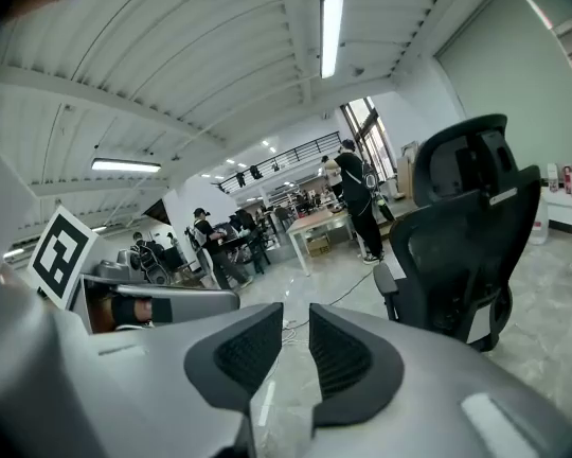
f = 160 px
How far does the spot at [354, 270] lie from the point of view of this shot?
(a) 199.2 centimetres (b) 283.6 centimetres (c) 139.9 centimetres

a

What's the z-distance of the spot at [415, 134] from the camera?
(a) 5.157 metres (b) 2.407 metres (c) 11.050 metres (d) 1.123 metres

b

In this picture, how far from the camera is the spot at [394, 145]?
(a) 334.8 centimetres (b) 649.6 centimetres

a

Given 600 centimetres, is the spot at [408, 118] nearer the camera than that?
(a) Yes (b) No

a

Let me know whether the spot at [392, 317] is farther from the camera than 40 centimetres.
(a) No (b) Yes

b

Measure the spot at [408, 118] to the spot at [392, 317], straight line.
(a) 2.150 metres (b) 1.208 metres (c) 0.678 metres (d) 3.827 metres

d

